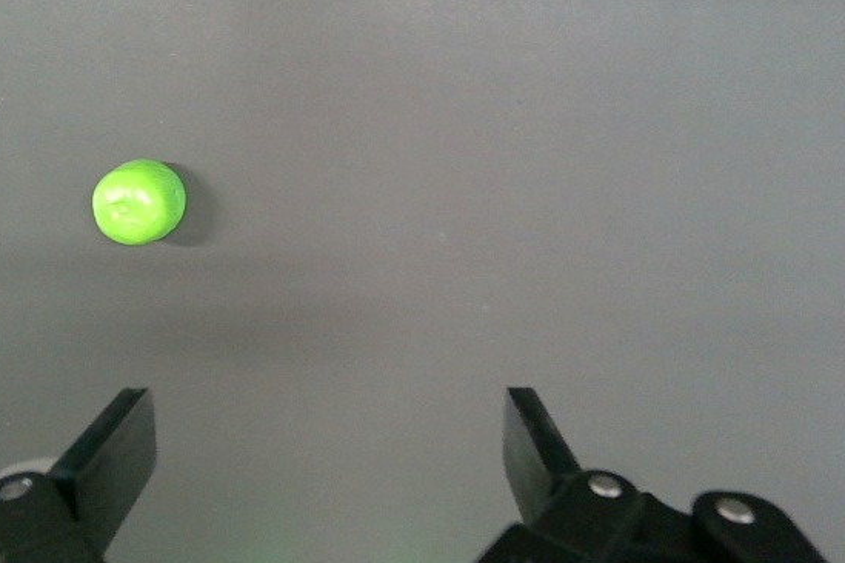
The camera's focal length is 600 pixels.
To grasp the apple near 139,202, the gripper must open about 0.083 m.
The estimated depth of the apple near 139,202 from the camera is 0.515 m.
